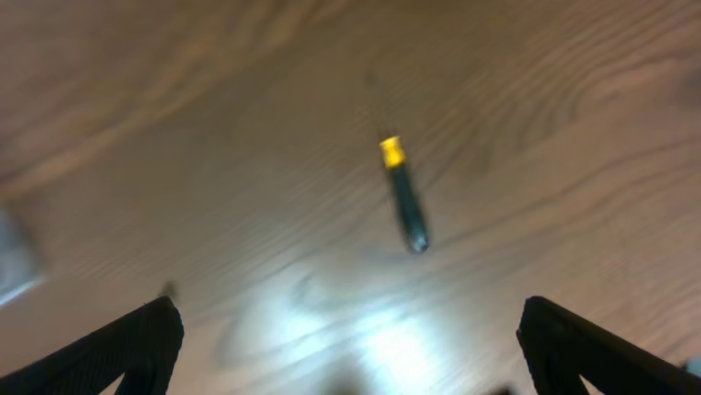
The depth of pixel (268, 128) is 30cm.
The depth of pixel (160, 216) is 31cm.
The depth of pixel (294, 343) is 33cm.
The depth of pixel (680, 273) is 33cm.
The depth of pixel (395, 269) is 32cm.
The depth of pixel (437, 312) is 33cm.
